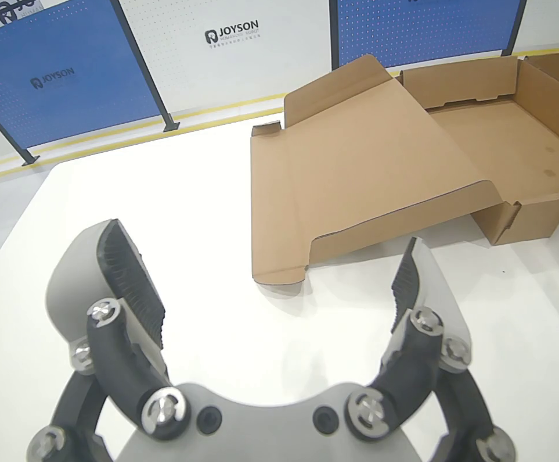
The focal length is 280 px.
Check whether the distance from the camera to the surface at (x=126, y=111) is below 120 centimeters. Nope
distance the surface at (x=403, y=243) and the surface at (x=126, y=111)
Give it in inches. ~109.0 inches
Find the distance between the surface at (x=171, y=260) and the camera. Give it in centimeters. It's roughly 36.3 centimeters from the lens.
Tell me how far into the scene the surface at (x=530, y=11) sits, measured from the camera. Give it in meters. I'd estimate 1.995 meters.
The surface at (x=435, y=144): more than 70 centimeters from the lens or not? Nope
